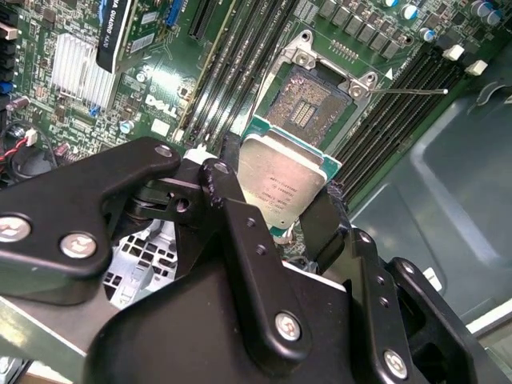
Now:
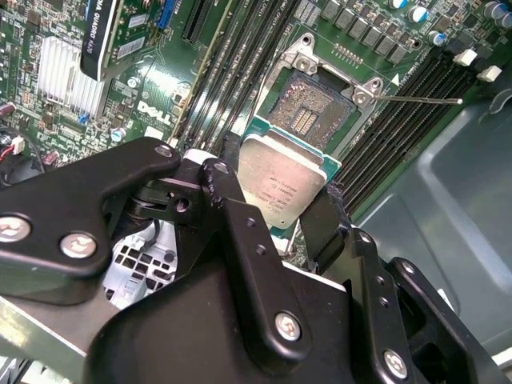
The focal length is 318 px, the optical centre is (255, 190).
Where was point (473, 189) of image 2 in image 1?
[461, 175]
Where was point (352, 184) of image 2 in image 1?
[349, 174]
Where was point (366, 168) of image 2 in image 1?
[362, 158]
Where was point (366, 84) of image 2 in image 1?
[361, 78]
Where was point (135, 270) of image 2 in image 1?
[141, 258]
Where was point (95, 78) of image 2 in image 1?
[110, 71]
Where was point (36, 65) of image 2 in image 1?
[50, 60]
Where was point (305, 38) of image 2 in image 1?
[304, 35]
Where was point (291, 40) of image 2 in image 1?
[291, 36]
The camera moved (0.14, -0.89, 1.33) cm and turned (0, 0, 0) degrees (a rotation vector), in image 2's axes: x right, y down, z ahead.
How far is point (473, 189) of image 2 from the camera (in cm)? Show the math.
In image 1: (461, 175)
Lens distortion: small
With the camera's turn undone = (461, 175) rotated by (0, 0, 0) degrees = (461, 175)
Disparity in y = 175 - 189 = -14 px
Pixels from centre = 175 - 190 = -15 px
Depth = (focal length * move down - pixels from centre * move ahead) / disparity = (318 * (-0.89) - (-15) * 1.33) / (-14) = (-283.02 - (-19.95)) / (-14) = -263.07 / (-14) = 18.8 cm
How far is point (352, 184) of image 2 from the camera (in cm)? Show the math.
In image 1: (349, 174)
Lens distortion: small
With the camera's turn undone = (349, 174) rotated by (0, 0, 0) degrees = (349, 174)
Disparity in y = 174 - 184 = -10 px
Pixels from centre = 174 - 190 = -16 px
Depth = (focal length * move down - pixels from centre * move ahead) / disparity = (318 * (-0.89) - (-16) * 1.33) / (-10) = (-283.02 - (-21.28)) / (-10) = -261.74 / (-10) = 26.2 cm
